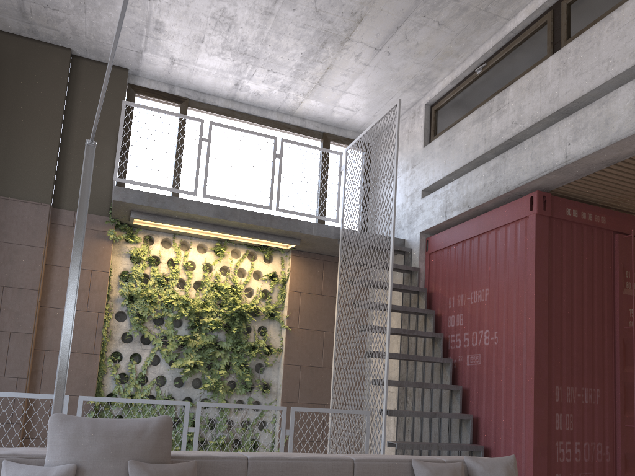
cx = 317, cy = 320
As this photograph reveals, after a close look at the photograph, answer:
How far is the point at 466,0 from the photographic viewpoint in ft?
17.8

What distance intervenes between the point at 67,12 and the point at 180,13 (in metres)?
1.27

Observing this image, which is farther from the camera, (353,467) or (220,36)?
(220,36)

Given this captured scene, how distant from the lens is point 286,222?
663 centimetres

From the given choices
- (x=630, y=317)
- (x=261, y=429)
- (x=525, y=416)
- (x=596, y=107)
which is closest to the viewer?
(x=596, y=107)

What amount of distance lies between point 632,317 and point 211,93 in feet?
19.3

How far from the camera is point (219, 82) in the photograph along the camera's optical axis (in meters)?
7.18

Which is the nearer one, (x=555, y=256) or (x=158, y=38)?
(x=555, y=256)

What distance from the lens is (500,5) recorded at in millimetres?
5467

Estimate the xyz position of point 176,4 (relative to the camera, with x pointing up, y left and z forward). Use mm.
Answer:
(3338, 1490, 5744)

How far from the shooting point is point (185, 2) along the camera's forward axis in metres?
5.72

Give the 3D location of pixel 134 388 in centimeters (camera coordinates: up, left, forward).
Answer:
(-86, 226, 674)

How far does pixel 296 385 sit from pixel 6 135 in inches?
181

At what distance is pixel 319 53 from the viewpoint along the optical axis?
6430 mm

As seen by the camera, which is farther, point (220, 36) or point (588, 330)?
point (220, 36)

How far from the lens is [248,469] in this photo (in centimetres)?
286

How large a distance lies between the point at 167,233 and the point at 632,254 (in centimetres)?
537

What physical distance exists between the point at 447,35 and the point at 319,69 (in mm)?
1602

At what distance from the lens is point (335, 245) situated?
7.17 metres

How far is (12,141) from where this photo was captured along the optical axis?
629 centimetres

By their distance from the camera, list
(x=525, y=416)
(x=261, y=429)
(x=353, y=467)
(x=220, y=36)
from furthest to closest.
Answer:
(x=261, y=429) > (x=220, y=36) > (x=525, y=416) > (x=353, y=467)

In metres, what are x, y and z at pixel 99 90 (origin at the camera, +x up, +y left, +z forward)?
(2.88, 2.74, 6.83)

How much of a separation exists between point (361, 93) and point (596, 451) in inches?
203
